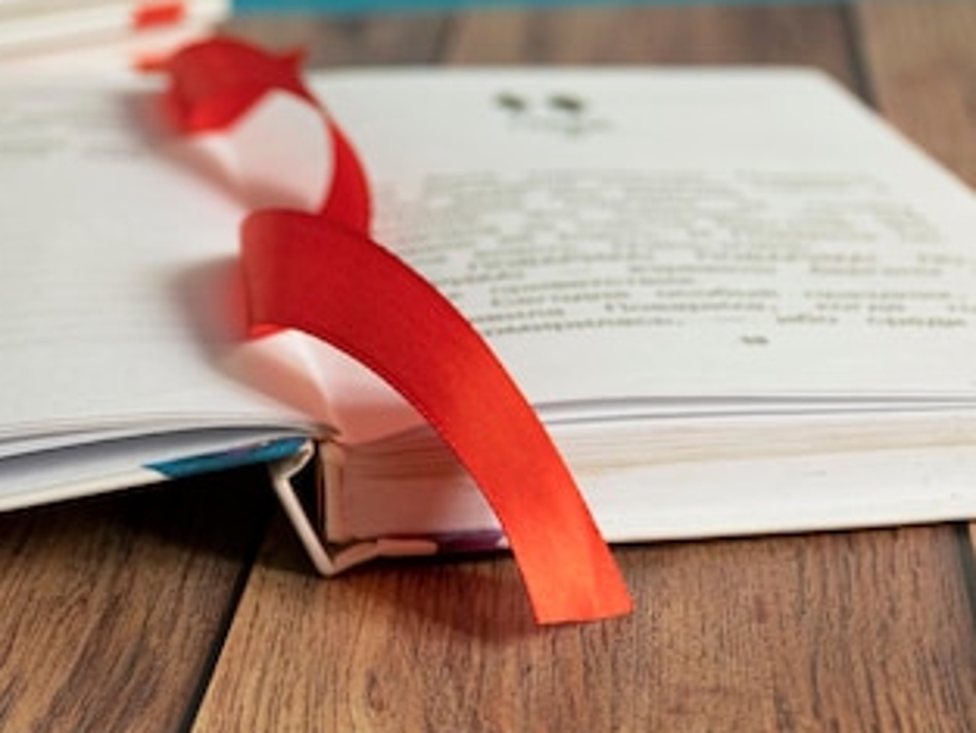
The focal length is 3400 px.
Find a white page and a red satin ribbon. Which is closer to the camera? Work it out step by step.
White page: at (718, 244), depth ~ 55.1 cm
Red satin ribbon: at (400, 338), depth ~ 49.2 cm
Comparison: 49.2 < 55.1
Closer to the camera: red satin ribbon
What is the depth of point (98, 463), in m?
0.49
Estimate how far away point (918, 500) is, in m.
0.50
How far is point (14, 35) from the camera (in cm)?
67.5
